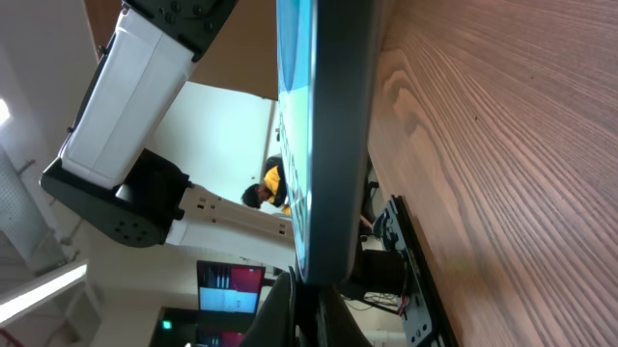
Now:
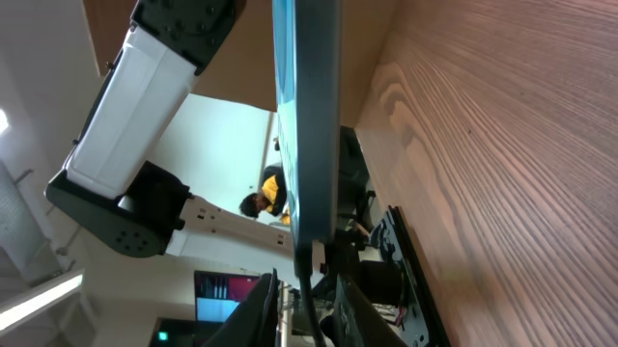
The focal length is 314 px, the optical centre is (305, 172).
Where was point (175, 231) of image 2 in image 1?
[174, 221]
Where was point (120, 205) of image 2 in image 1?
[117, 195]
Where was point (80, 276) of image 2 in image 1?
[84, 265]
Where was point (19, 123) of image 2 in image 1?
[21, 115]
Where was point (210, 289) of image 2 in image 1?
[212, 279]
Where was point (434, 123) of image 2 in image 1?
[439, 110]
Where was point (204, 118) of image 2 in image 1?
[205, 108]
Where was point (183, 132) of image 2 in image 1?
[185, 122]
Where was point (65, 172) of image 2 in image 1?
[60, 161]
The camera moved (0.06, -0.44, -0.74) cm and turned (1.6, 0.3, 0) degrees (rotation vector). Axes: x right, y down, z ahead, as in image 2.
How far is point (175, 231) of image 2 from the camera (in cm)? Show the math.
Match in image 1: (174, 221)
Lens distortion: small
Corrected for the turn = (174, 221) rotated by (-1.6, -0.3, 0) degrees = (171, 230)
Parallax in x = 171 − 175 = -4 px, too small to triangulate
Depth ≈ 34.5 cm
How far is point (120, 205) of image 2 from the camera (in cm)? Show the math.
Match in image 1: (117, 195)
Lens distortion: small
Corrected for the turn = (117, 195) rotated by (-1.6, -0.3, 0) degrees = (114, 204)
Parallax in x = 114 − 120 = -6 px, too small to triangulate
Depth ≈ 31.7 cm
